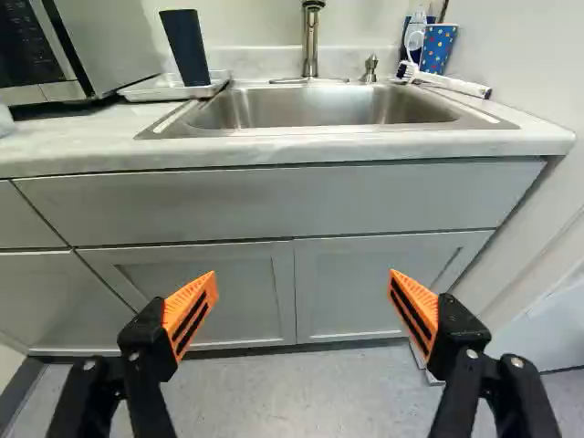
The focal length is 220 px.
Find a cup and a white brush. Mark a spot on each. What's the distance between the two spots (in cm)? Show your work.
Cup: pixel (441, 36), depth ≈ 59.7 cm
White brush: pixel (408, 72), depth ≈ 64.3 cm
Offset across the image ≈ 10.6 cm
Depth offset = 64.3 - 59.7 = 4.6 cm
Distance = √(offset across the image² + depth offset²) = √(10.6² + 4.6²) = 11.6 cm
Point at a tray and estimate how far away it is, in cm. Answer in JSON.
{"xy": [177, 91], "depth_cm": 51.7}
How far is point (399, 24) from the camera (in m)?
0.714
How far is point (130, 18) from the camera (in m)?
0.549
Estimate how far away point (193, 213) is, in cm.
40.0
